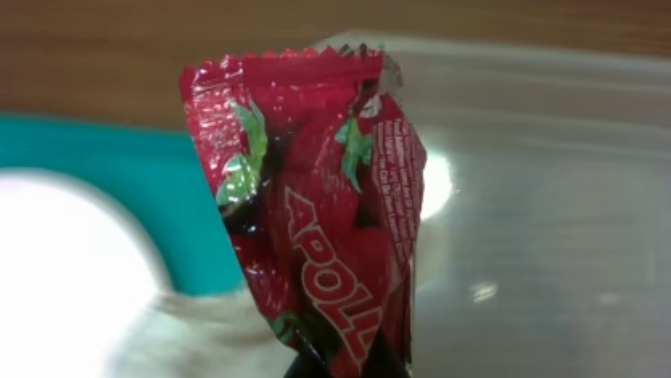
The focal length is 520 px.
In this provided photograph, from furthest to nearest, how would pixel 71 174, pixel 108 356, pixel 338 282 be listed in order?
pixel 71 174, pixel 108 356, pixel 338 282

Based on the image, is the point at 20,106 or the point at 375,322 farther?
the point at 20,106

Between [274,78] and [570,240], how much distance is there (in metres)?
0.257

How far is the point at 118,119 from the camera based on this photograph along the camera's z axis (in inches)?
12.32

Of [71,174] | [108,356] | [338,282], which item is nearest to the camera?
[338,282]

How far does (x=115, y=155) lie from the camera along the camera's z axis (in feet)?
1.004

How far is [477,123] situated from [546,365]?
5.37 inches

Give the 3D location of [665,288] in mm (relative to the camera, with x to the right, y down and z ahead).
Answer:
(180, 54, 283)

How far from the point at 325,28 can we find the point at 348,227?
0.865ft

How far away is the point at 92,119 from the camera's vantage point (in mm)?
314

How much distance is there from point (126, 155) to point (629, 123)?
0.293 metres

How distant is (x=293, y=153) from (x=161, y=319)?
0.232 m

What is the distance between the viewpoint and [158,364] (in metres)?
0.279

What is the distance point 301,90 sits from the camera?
0.078 metres

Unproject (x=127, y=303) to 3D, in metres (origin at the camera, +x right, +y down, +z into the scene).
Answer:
(-0.109, 0.060, 0.280)

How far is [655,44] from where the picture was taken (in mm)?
309

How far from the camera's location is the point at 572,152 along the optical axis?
0.969 ft

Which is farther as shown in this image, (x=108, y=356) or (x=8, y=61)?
(x=8, y=61)

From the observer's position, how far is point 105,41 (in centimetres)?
32.2

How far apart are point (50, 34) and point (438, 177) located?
25.6 cm

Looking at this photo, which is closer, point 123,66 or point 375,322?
point 375,322

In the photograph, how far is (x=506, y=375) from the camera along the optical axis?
279 mm

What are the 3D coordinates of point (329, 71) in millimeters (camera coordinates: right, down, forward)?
(-1, -18, 79)
